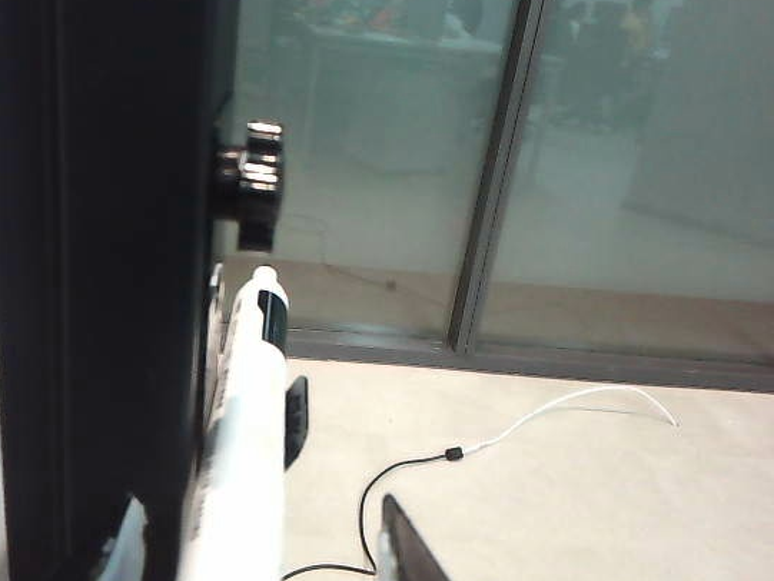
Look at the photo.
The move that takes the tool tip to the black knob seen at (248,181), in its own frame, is 0.4 cm left, 3.8 cm up and 3.0 cm forward.
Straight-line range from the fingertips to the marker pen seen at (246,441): 2.0 cm.
